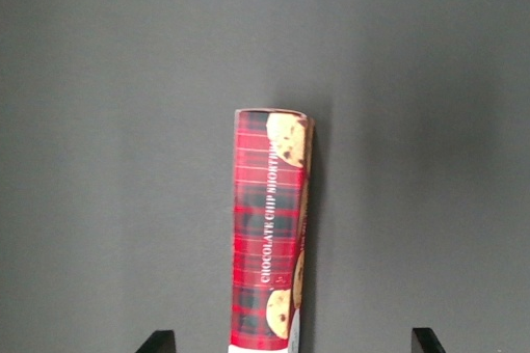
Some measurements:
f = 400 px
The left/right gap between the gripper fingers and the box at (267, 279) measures 0.019 metres to the left.
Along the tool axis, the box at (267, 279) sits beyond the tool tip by 0.075 metres.
